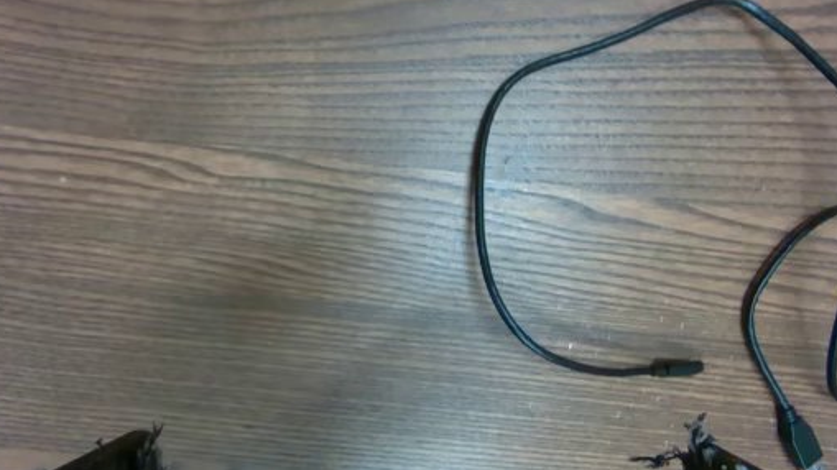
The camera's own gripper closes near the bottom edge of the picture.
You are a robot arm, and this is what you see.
Question: In the photo, does the plug at pixel x=796, y=434 appear to the left of the hand?
Answer: No.

Question: Going 6.7 cm along the direction the fingers point: short of the plug at pixel x=796, y=434 still?
Answer: Yes.

